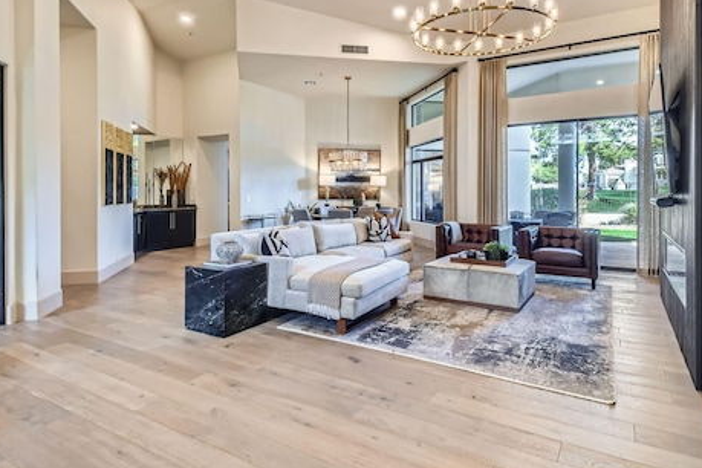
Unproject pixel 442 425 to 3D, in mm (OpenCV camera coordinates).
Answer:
(502, 1041, 2492)

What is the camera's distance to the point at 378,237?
23.8ft

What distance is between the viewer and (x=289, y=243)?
5.27 meters

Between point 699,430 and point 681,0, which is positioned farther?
point 681,0

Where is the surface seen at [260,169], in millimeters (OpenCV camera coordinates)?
(-2042, -1496, 9747)

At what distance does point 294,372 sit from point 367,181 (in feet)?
27.6

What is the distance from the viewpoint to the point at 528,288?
16.9 feet

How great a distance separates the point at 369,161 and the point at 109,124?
644cm

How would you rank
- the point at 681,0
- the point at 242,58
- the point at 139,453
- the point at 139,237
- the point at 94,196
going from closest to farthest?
the point at 139,453
the point at 681,0
the point at 94,196
the point at 242,58
the point at 139,237

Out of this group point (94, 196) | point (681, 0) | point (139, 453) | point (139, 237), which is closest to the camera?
point (139, 453)

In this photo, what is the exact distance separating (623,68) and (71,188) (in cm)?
855

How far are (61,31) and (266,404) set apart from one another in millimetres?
5843

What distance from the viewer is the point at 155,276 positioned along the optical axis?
21.9ft

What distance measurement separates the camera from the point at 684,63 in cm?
322

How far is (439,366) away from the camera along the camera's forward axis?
3305 millimetres

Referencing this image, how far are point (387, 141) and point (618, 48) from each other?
568 cm

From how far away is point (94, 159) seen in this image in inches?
232

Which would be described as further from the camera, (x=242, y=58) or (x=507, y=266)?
(x=242, y=58)

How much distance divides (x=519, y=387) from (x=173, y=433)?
2.12m

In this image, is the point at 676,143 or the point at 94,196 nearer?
the point at 676,143

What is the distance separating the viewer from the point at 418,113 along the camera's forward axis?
10.7 m

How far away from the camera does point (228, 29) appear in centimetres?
775

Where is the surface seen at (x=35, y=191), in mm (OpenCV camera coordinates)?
(-3186, -438, 4378)
